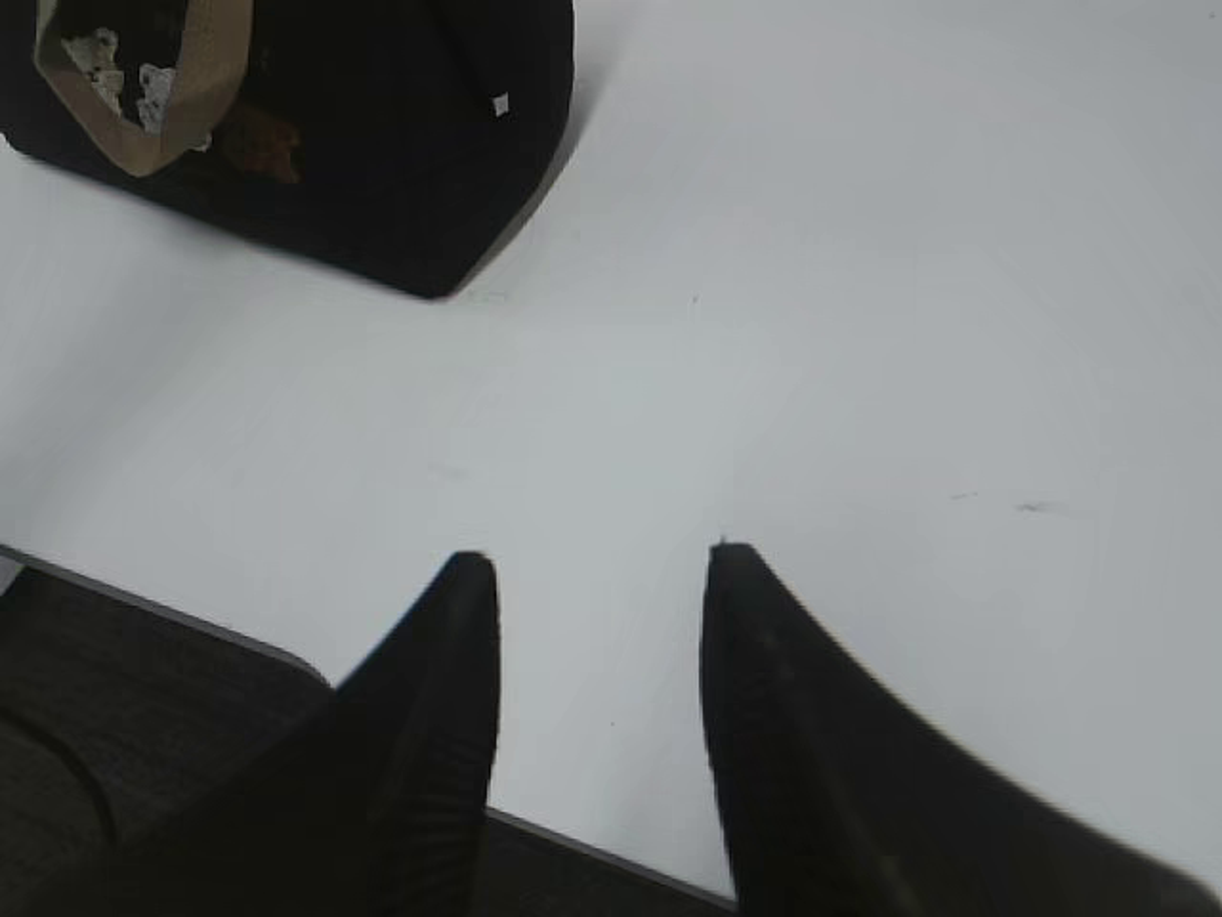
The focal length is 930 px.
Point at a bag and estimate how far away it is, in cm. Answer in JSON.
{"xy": [382, 132], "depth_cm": 38.9}
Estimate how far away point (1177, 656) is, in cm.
35.0
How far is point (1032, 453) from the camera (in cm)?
39.9
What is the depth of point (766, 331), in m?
0.433
